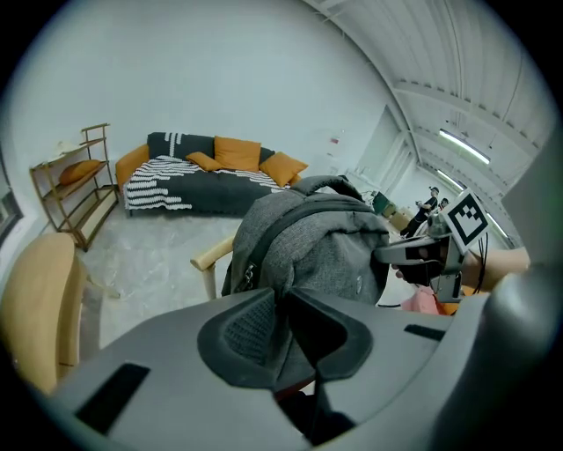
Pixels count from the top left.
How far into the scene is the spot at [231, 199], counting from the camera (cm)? It's roughly 139.8 centimetres from the lens.
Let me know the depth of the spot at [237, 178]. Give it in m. 1.437 metres, roughly.
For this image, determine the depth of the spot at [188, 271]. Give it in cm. The depth is 96.4 centimetres.
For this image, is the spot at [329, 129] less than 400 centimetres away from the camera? Yep.
